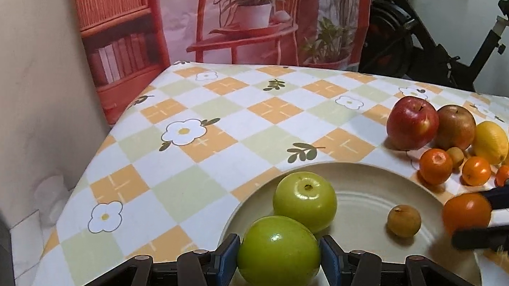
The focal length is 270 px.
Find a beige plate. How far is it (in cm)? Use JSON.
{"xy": [368, 191], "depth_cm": 23.2}
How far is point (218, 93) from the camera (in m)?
0.383
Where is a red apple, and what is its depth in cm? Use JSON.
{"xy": [413, 119], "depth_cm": 25.9}
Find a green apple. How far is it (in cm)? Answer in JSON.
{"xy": [278, 254], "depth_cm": 13.1}
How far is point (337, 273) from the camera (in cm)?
11.0
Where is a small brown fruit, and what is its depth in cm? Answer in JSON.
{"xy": [403, 220], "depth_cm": 19.2}
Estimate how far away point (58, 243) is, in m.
0.183
